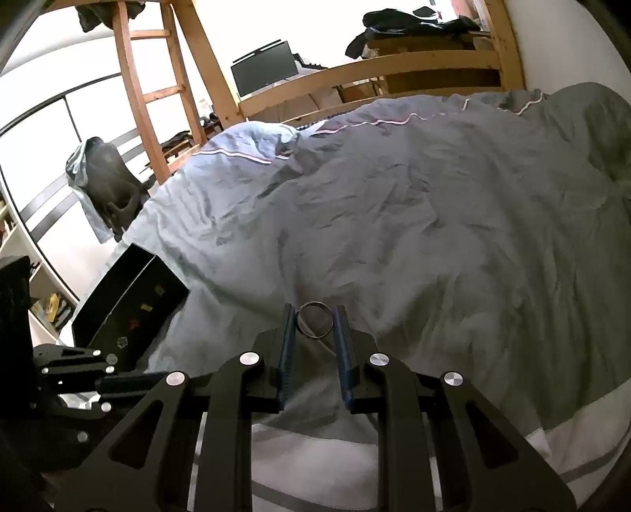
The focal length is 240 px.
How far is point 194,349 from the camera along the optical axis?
192 millimetres

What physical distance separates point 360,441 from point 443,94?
0.920 meters

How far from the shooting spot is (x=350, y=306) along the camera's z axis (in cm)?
17.7

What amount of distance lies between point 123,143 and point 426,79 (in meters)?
2.617

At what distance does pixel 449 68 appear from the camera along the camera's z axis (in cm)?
57.1

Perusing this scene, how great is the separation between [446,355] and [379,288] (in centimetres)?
7.5

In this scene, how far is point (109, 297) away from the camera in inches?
10.42

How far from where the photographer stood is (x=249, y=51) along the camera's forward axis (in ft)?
4.805

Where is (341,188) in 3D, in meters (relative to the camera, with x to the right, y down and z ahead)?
(0.033, -0.085, 0.304)

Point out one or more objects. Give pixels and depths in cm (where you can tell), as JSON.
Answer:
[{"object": "monitor", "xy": [265, 70], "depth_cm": 148.6}, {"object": "thin silver ring-shaped bangle", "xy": [314, 320]}, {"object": "chair", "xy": [103, 184]}, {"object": "rumpled grey duvet", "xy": [414, 219], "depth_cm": 22.1}]

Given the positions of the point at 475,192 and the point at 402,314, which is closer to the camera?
the point at 402,314

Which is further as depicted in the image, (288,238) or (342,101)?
(342,101)

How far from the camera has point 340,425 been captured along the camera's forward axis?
12.1 cm

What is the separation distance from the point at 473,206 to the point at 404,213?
7.3 centimetres

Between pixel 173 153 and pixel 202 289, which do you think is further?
pixel 173 153

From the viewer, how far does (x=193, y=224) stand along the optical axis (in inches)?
14.69

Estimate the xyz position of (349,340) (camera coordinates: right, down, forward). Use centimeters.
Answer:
(1.3, 3.4, 9.2)

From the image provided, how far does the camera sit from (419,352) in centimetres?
13.4
